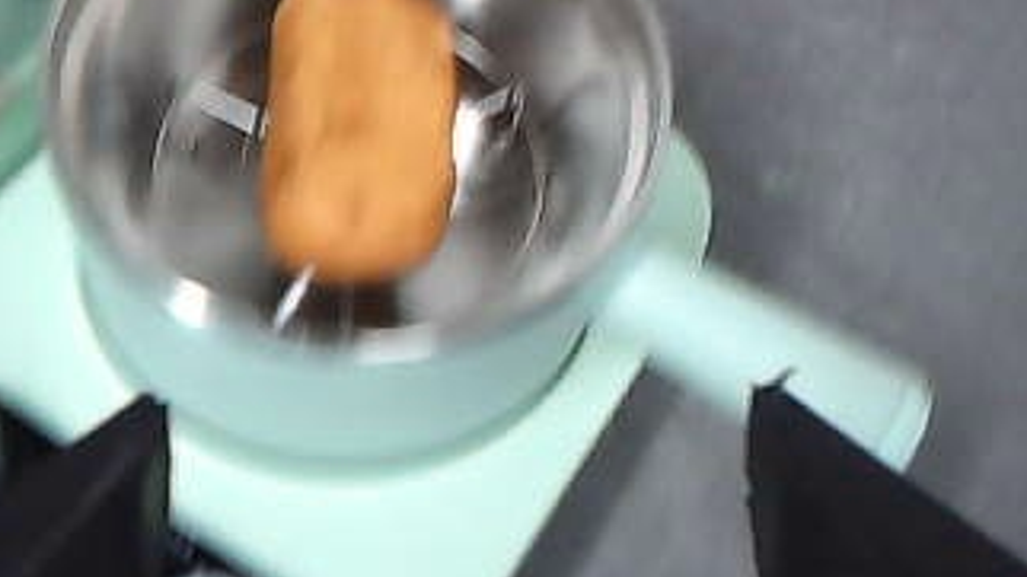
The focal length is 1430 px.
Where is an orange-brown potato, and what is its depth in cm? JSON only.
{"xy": [362, 81], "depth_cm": 35.8}
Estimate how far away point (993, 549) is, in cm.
9.3
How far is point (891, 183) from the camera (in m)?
0.529
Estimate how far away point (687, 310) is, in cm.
35.7
